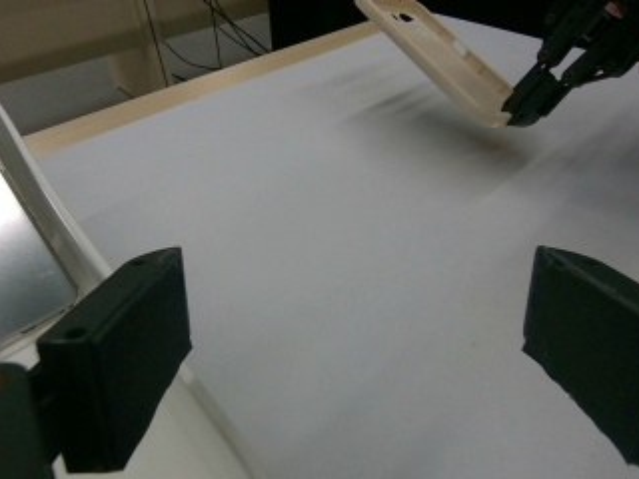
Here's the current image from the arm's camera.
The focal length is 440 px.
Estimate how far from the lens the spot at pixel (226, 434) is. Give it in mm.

189 millimeters

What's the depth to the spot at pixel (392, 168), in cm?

34.2 centimeters

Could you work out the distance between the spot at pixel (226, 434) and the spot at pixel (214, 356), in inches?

1.7 inches

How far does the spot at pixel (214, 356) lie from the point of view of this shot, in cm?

22.0 centimeters

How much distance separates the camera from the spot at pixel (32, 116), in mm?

1888 millimeters

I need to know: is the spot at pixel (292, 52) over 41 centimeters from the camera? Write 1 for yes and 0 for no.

1

